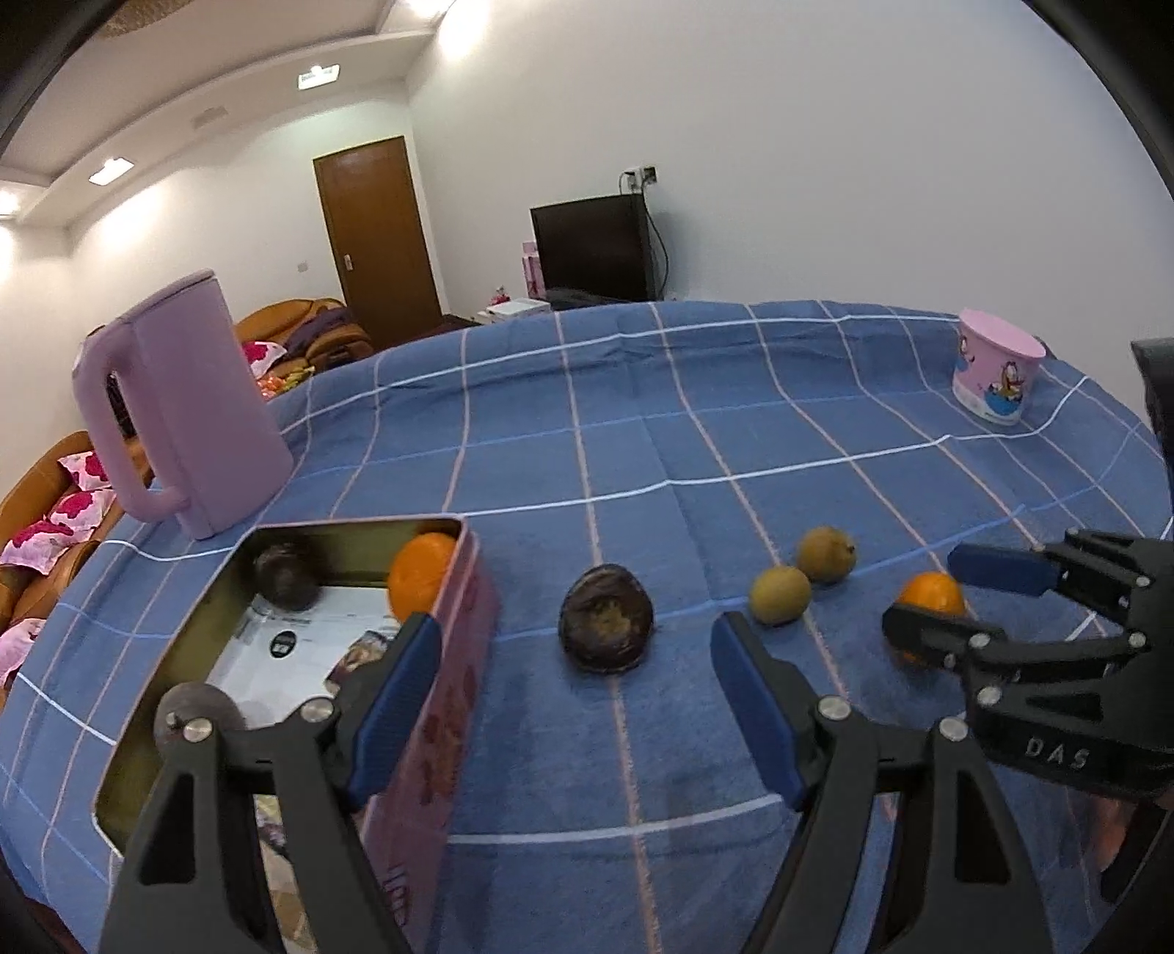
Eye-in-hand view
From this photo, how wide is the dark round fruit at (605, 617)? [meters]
0.036
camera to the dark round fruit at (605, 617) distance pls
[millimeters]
169
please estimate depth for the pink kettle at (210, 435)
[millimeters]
279
